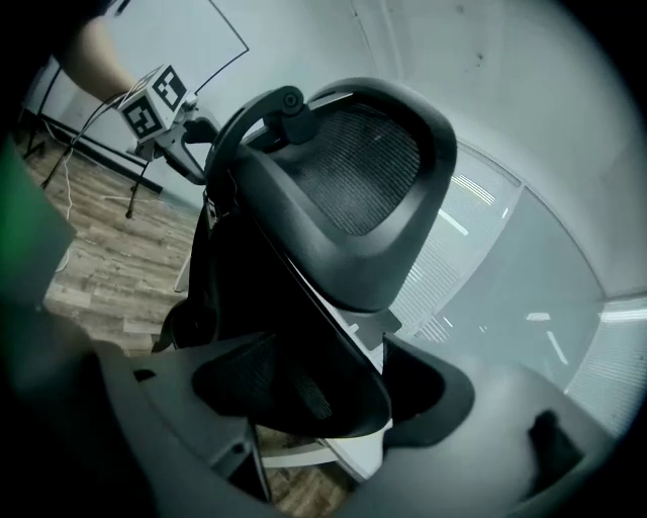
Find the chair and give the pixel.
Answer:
(344, 193)

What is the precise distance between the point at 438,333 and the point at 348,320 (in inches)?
20.97

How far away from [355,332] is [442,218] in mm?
915

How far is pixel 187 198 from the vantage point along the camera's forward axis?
149.6 centimetres

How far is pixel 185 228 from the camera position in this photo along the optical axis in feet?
4.73

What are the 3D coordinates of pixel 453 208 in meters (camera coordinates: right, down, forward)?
(0.848, -0.326, 0.817)

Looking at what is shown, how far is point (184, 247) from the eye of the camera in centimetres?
126.4

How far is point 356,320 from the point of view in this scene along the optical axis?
2.875ft

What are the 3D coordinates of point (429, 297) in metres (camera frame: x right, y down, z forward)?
(0.591, 0.229, 0.764)

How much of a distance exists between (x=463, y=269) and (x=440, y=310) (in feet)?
0.91

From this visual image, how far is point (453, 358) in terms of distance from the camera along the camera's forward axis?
0.61 metres

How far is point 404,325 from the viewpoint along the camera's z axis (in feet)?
2.55

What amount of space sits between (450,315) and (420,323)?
0.18m

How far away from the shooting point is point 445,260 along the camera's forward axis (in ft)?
2.55

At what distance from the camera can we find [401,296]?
82.8cm
